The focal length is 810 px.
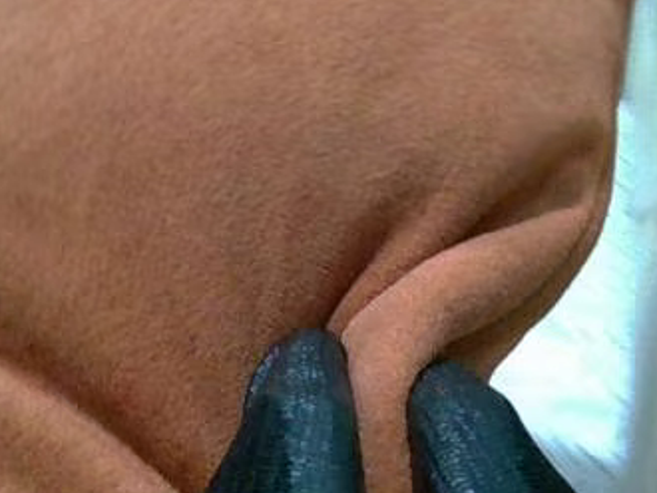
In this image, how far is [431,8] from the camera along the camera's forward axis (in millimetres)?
114

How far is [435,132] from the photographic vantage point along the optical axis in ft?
0.353

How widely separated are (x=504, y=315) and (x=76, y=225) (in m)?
0.057

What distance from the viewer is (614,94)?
0.420 feet

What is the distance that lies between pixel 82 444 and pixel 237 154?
42mm

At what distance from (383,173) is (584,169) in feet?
0.106

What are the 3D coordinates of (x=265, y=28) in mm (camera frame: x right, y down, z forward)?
(-8, -29, 110)

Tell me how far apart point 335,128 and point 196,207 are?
0.021 meters

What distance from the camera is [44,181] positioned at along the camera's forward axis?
10.8cm

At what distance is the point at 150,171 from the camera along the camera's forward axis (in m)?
0.106

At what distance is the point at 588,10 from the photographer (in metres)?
0.127

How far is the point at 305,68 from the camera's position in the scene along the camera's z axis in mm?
109

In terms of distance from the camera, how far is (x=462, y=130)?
10.9 cm

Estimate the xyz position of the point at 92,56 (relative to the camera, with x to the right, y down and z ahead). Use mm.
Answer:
(-32, -26, 112)

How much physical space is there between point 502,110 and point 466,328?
0.105ft

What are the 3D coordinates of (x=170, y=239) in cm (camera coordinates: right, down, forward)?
(-2.0, -0.1, 10.3)

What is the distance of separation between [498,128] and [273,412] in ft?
0.174

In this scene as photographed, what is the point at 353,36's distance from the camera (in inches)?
4.36
